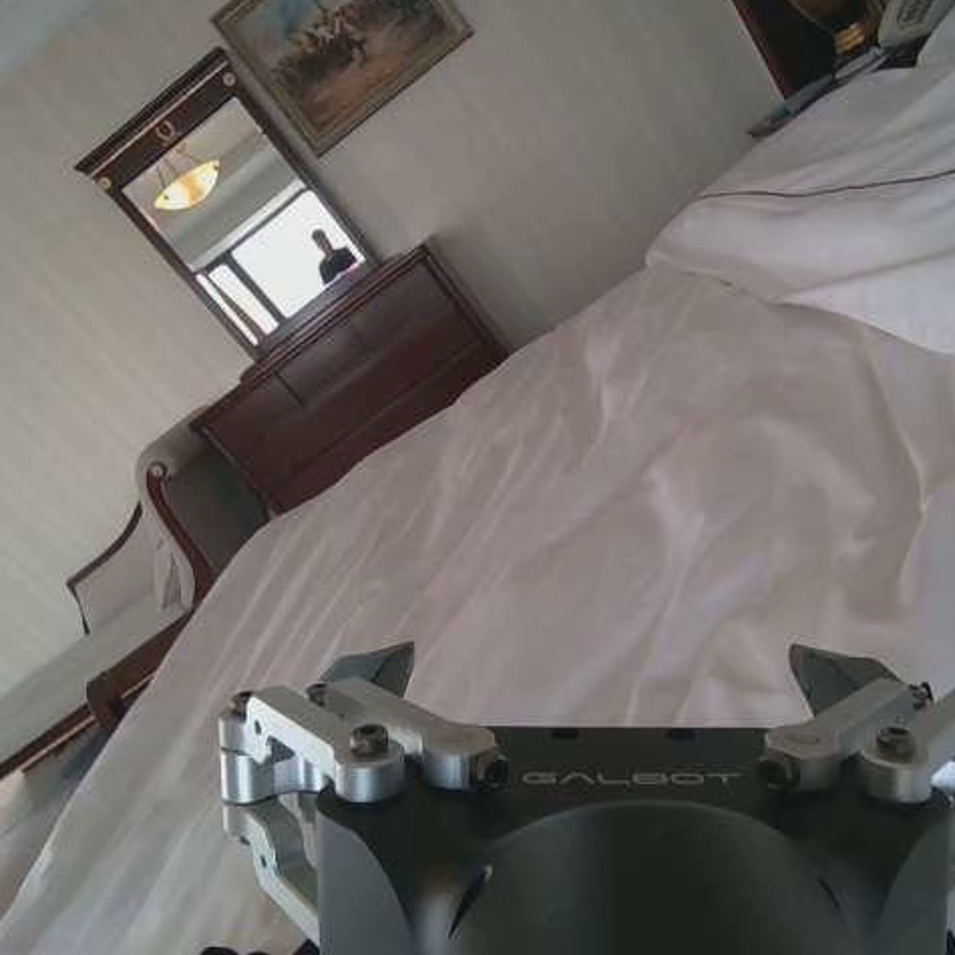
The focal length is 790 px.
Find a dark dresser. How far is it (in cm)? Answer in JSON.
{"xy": [403, 342], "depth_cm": 301.4}
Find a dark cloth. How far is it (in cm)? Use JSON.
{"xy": [340, 260], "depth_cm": 333.3}
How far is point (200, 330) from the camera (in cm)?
338.4
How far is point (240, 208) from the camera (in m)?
3.218
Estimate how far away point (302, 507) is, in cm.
166.5
